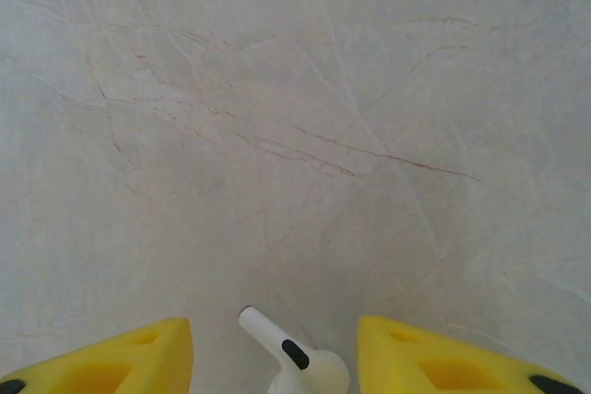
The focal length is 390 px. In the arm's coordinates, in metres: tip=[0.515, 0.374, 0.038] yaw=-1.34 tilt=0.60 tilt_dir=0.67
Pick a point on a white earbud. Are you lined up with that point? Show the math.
White earbud: at (312, 382)
Where the gripper would land, going straight down: (287, 322)
Error right in the image ≈ 0.008 m
Error up in the image ≈ -0.012 m
Image right, in the arm's axes = (cos(yaw), sin(yaw)) = (cos(-1.34), sin(-1.34)) = (0.229, -0.973)
Image up, in the arm's axes = (-sin(yaw), cos(yaw)) = (0.973, 0.229)
Move = error right × image right + error up × image up = 0.008 × (0.229, -0.973) + (-0.012) × (0.973, 0.229) = (-0.010, -0.011) m
Goal = tip + move = (0.515, 0.374) + (-0.010, -0.011) = (0.505, 0.363) m
Length of the move = √((-0.010)² + (-0.011)²) = 0.015 m
Lined up (within 0.02 m)? 0.015 < 0.02, so yes
